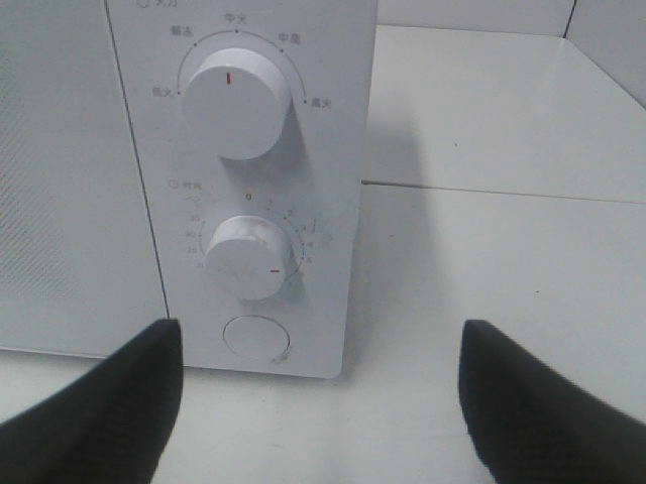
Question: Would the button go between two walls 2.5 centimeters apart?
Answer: nope

